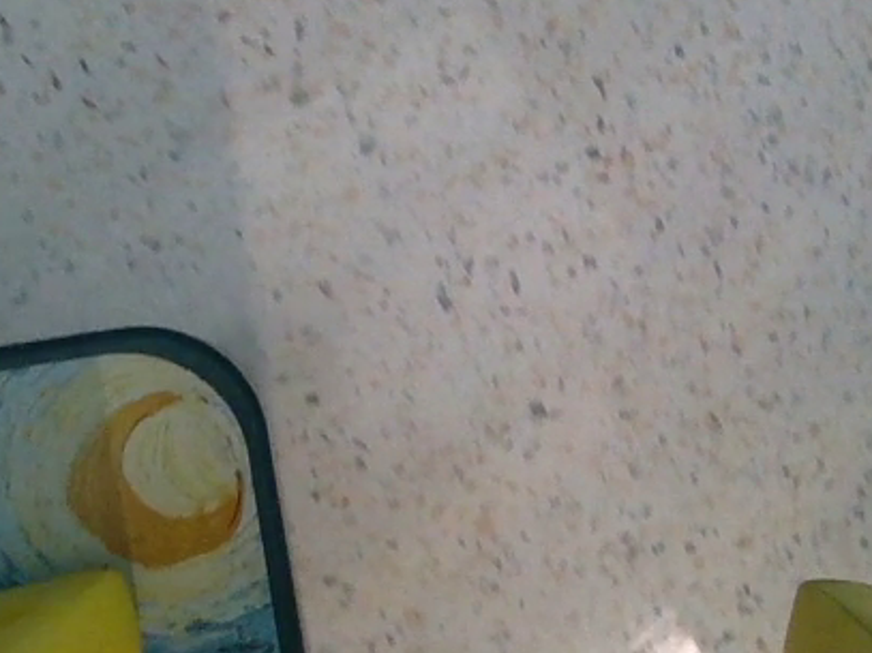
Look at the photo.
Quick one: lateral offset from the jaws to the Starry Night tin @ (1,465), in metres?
0.09 m left, approximately.
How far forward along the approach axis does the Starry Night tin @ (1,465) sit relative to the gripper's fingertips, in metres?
Close to 0.06 m.
